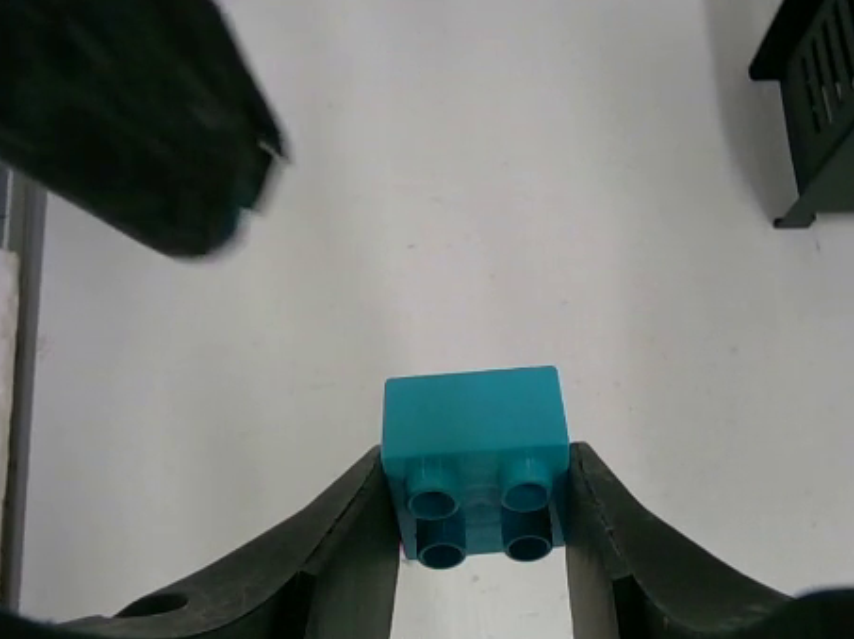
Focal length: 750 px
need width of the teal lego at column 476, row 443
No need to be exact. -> Roughly 31 millimeters.
